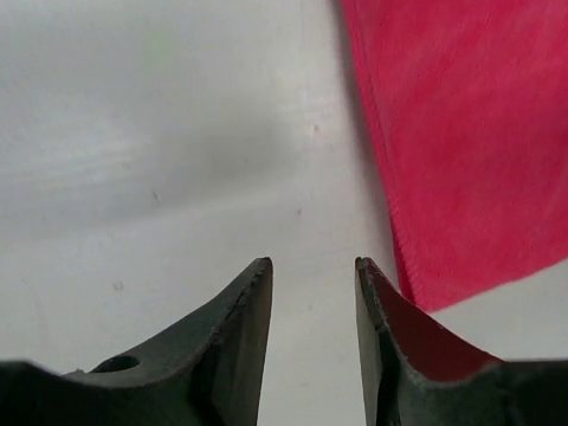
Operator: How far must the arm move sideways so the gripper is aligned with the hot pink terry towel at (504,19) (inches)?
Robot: It comes to 3.2 in to the right.
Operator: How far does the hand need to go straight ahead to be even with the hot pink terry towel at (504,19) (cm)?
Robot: 10.6 cm ahead.
